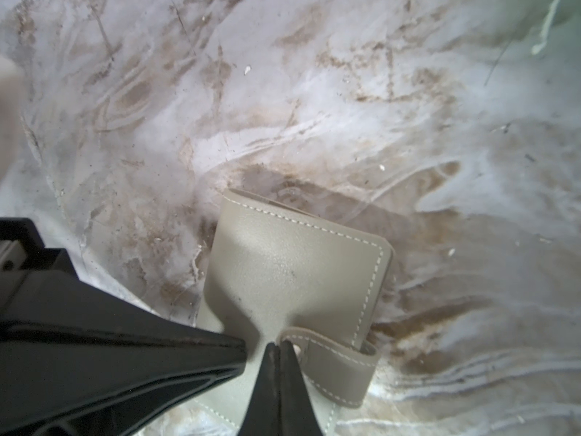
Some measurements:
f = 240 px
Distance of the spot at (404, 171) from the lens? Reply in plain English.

I'd say 10 centimeters.

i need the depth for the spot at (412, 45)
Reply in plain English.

The depth is 10 centimeters.

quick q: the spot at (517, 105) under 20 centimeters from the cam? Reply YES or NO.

YES

